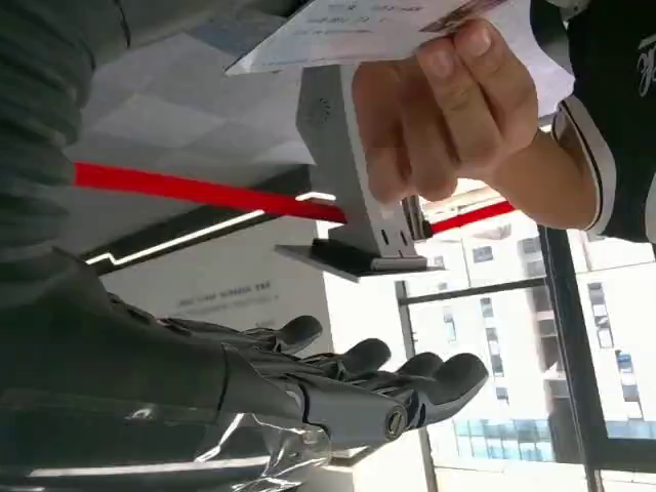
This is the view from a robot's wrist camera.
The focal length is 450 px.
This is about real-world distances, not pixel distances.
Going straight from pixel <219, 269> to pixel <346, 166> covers 2.85 m.
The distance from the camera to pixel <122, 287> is 4.45 m.
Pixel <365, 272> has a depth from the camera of 1.14 m.
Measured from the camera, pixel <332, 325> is 3.45 m away.
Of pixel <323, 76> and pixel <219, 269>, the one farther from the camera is pixel <219, 269>.
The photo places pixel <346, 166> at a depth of 1.31 m.
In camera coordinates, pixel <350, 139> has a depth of 1.30 m.
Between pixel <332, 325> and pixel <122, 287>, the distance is 2.25 m.
